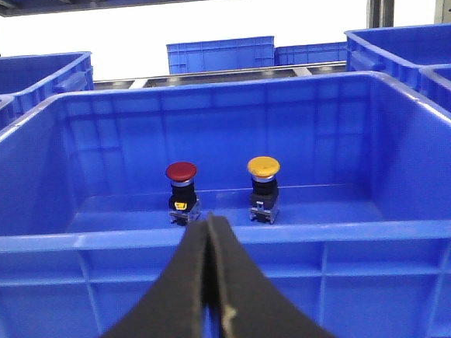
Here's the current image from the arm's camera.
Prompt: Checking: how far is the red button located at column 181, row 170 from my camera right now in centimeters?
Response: 47.3 centimeters

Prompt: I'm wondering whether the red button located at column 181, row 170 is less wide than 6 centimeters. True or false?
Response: true

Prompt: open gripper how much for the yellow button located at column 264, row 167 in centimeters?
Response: 3.7 centimeters

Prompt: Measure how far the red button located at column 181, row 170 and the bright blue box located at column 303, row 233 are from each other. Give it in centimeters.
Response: 27.8 centimeters

